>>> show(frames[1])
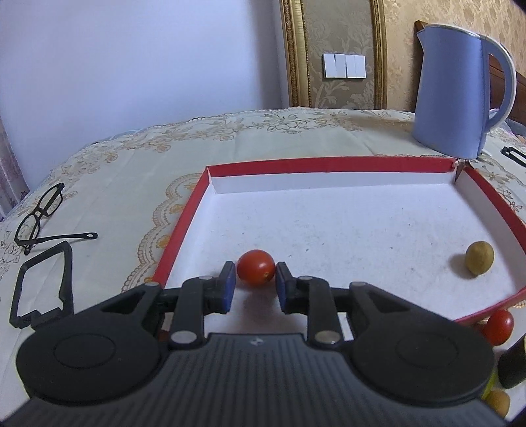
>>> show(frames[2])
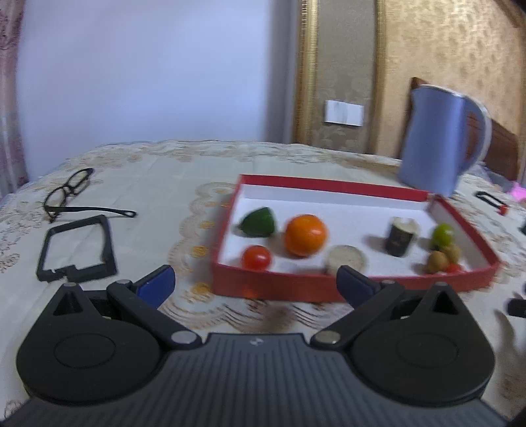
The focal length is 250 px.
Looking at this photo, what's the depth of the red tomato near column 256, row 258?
It's 196 mm away.

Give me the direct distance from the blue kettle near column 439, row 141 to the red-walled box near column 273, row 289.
Roughly 456 mm in a straight line.

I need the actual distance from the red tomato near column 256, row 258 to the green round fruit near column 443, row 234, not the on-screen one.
227 mm or so.

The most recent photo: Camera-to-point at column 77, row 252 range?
I'd estimate 208 mm.

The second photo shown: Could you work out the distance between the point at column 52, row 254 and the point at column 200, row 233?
I get 179 mm.

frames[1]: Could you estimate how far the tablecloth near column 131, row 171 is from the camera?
Maybe 366 mm.

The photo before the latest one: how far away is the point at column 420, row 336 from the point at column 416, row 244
Close to 158 mm.

